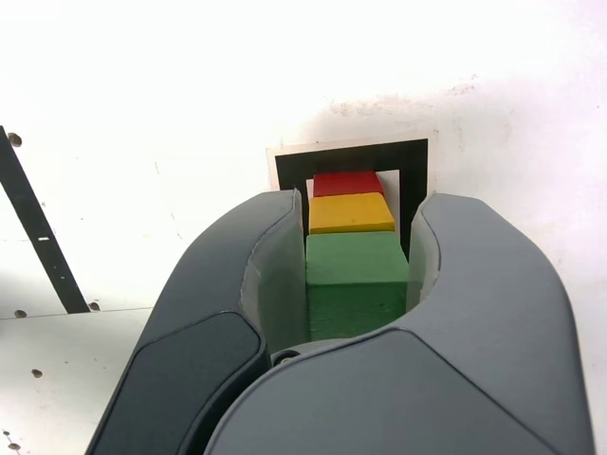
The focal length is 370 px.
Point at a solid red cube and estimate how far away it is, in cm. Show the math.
Pixel: (334, 184)
Endpoints: (314, 184), (379, 182)
Size in the image = √((379 − 314)² + (184 − 182)²) = 65 px
Physical size ≈ 3.9 cm
Distance = focal length × physical size / size in the image = 370 × 3.9 / 65 = 22.2 cm
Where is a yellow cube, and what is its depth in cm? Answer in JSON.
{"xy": [372, 210], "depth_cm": 18.2}
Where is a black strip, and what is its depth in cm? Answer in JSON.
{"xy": [13, 179], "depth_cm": 25.1}
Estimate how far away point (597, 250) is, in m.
0.26
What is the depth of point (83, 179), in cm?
25.0
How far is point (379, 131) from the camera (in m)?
0.23
